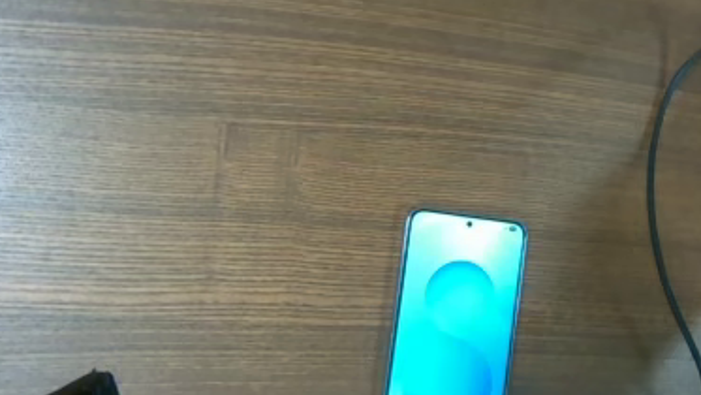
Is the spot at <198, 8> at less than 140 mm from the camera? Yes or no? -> no
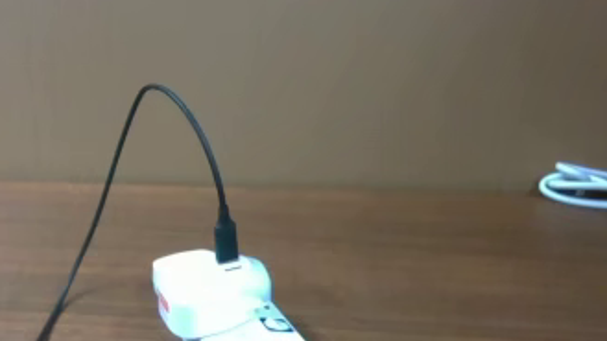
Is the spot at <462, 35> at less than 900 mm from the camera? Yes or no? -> yes
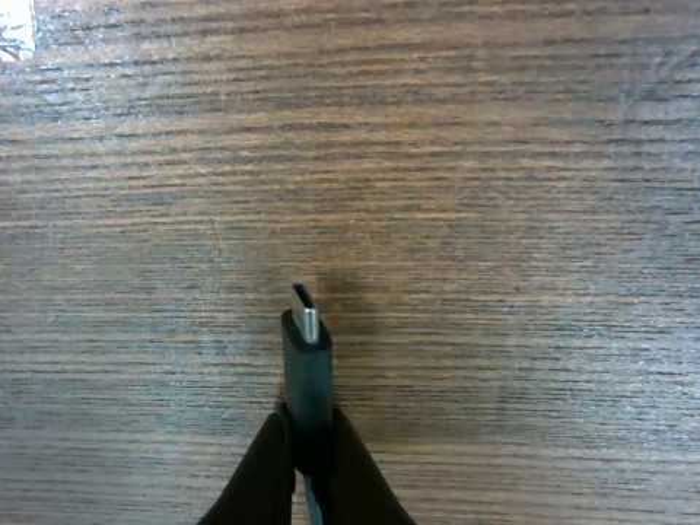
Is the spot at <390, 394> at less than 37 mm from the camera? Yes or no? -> no
